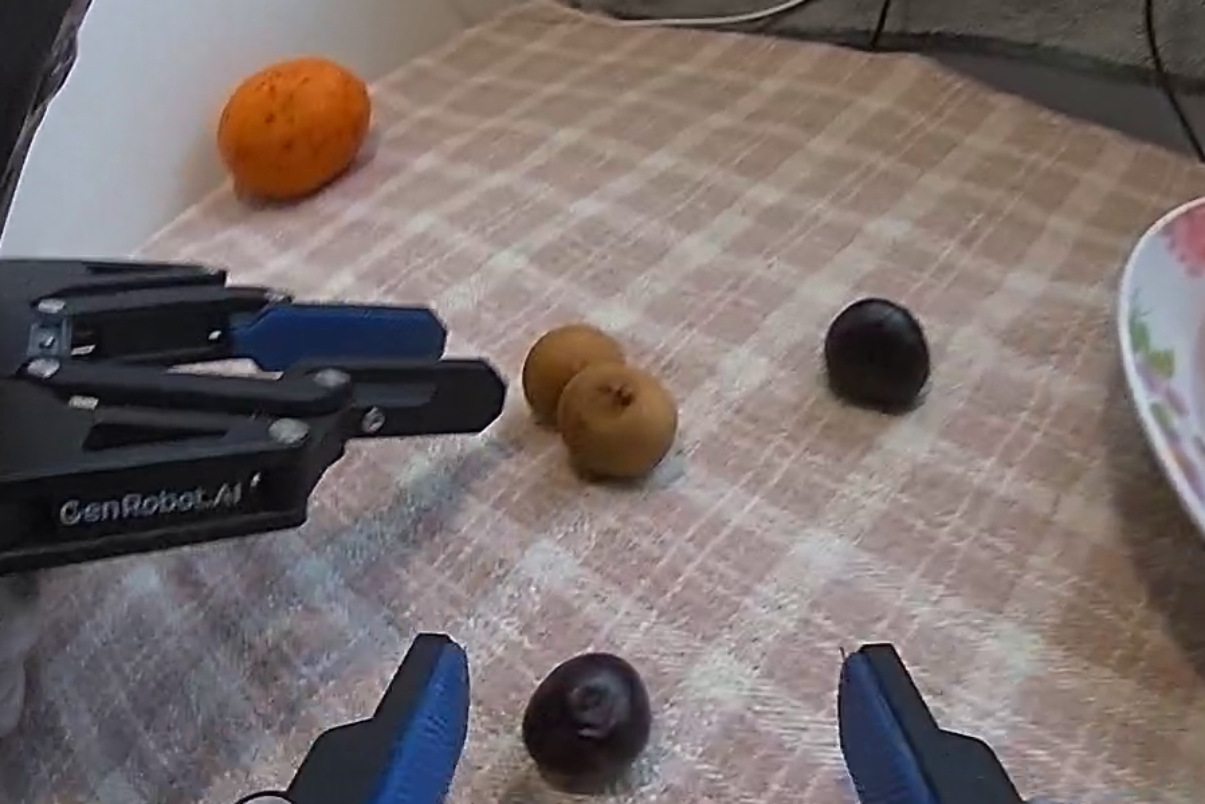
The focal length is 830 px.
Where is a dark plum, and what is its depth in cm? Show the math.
Pixel: (875, 353)
Edge pixels: (865, 408), (890, 299)
Size in pixels = √((890 − 865)² + (408 − 299)²) = 112 px
Real size ≈ 2.8 cm
Distance from the camera = focal length × real size ÷ size in pixels = 830 × 2.8 ÷ 112 = 20.8 cm
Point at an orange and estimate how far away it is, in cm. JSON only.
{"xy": [294, 125], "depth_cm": 31.3}
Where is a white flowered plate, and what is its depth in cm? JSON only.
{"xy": [1170, 393], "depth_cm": 15.8}
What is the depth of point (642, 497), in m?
0.20
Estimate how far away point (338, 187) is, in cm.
33.7
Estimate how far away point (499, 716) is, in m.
0.16
